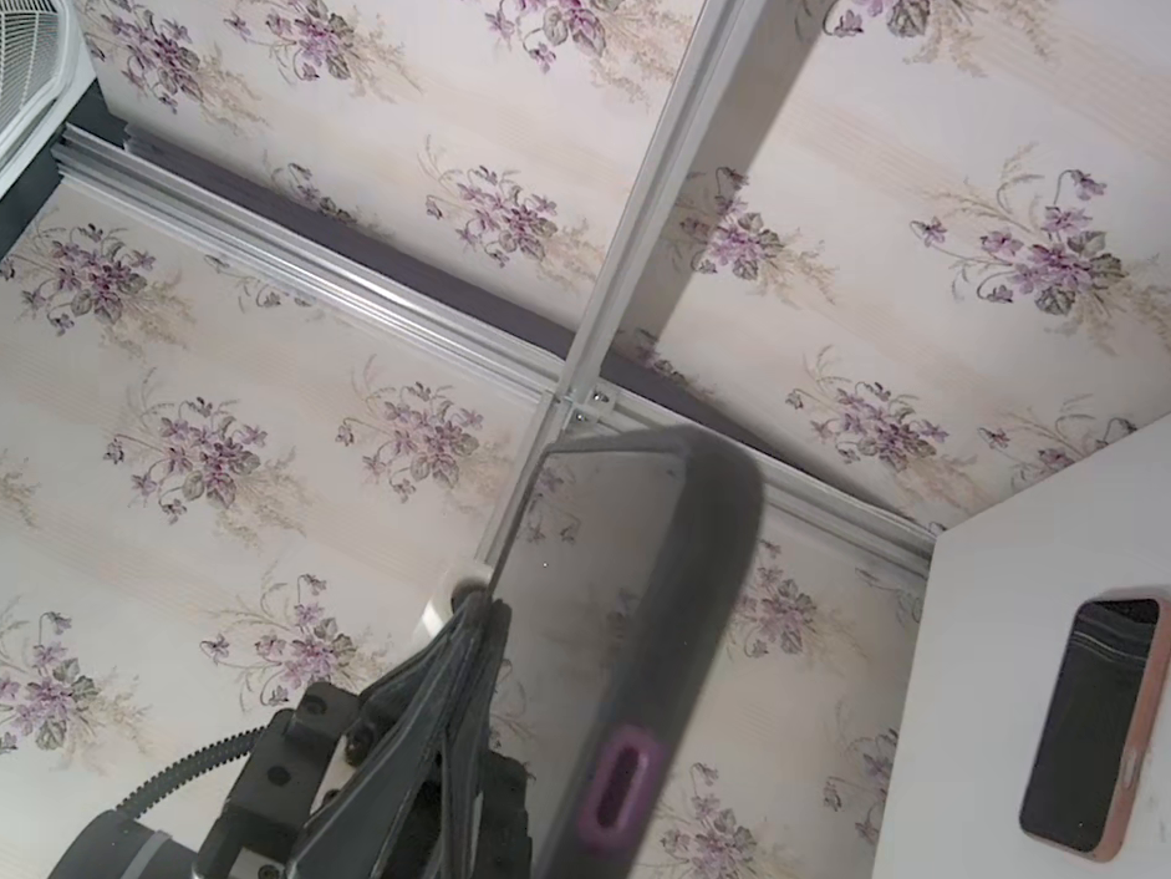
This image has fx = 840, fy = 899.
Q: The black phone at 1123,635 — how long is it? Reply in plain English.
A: A ruler laid along the black phone at 1123,635 would read about 0.150 metres.
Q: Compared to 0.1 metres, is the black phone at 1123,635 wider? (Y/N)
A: N
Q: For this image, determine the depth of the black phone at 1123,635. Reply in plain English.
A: The distance from the camera to the black phone at 1123,635 comes out to 0.515 metres.
